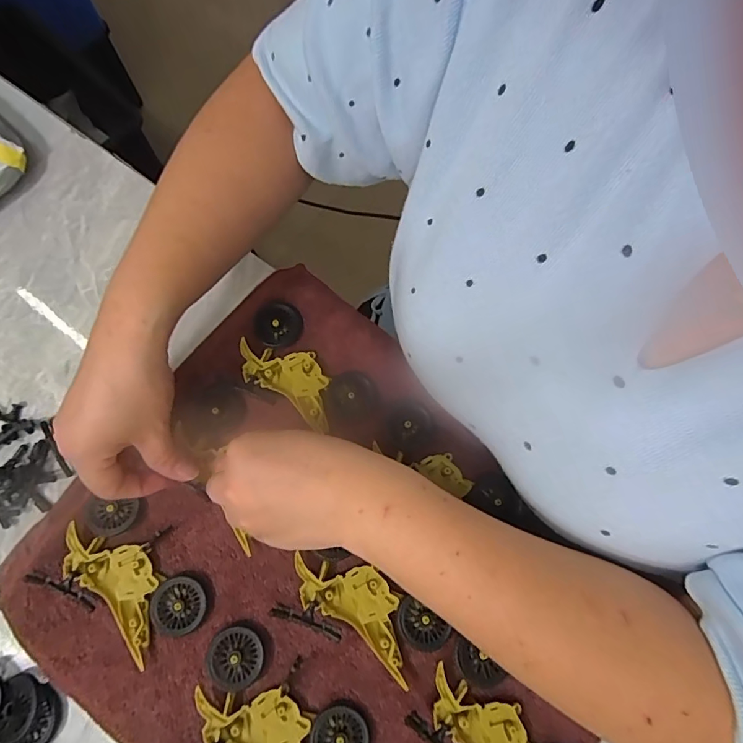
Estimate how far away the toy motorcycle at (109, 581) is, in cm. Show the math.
Edge pixels: (29, 579), (143, 671)
Physical span ≈ 10.2 cm
Span in the image = √((143 - 29)² + (671 - 579)²) = 146 px
Focal length ≈ 460 px
Distance = focal length × physical span / span in the image = 460 × 10.2 / 146 = 32.1 cm
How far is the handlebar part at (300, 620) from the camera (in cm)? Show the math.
Edge pixels: (270, 609), (341, 636)
Physical span ≈ 5.0 cm
Span in the image = √((341 - 270)² + (636 - 609)²) = 76 px
Distance = focal length × physical span / span in the image = 460 × 5.0 / 76 = 30.3 cm
